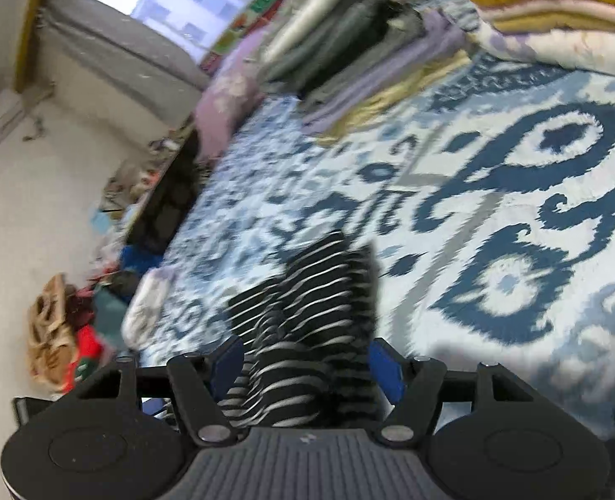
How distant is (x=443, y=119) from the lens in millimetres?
290

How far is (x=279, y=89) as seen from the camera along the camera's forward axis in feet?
1.378

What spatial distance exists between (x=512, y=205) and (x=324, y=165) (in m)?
0.301

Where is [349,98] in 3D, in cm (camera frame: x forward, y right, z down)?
(39.4, 5.8, -21.0)

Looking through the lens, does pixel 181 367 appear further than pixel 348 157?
No

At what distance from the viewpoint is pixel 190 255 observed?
2.604ft

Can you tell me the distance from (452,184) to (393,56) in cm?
21.4

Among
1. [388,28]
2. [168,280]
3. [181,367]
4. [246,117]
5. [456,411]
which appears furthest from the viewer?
[246,117]

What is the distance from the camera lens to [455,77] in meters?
0.310

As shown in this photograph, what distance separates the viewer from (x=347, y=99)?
0.396m

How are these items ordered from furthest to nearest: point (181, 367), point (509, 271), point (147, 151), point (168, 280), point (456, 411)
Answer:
point (147, 151) > point (168, 280) > point (509, 271) > point (456, 411) > point (181, 367)

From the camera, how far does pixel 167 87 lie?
5.325 ft

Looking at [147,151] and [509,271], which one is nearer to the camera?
[509,271]

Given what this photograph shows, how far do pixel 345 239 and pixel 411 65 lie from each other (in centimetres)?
25.3

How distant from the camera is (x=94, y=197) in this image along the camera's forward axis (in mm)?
1741

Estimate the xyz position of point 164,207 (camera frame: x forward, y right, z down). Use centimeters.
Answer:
(210.7, -104.0, -32.3)

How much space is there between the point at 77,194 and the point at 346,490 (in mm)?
2279

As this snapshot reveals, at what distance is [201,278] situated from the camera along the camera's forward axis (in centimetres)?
61.3

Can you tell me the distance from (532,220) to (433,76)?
261 mm

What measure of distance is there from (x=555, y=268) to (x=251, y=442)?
7.15 inches

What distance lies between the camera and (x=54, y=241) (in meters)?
1.453

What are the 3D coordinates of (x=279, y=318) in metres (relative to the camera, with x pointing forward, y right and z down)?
(0.259, -0.023, 0.057)

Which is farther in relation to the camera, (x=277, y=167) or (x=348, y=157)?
(x=277, y=167)
